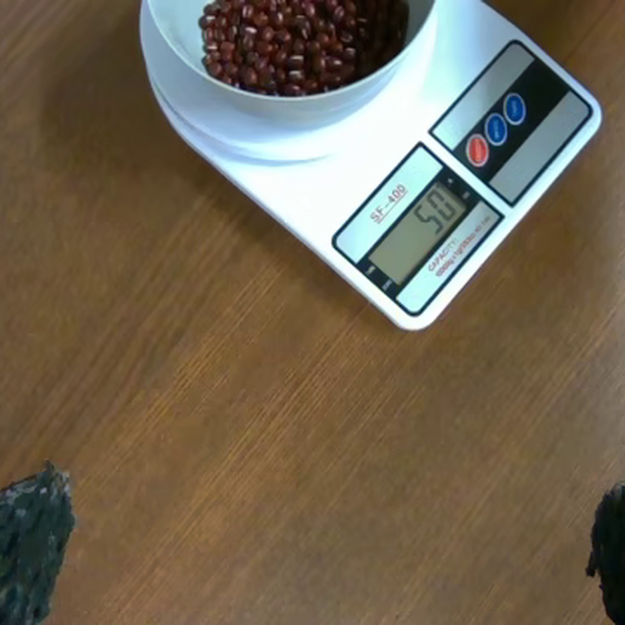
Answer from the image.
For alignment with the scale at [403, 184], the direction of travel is right.
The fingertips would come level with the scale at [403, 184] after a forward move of 205 mm.
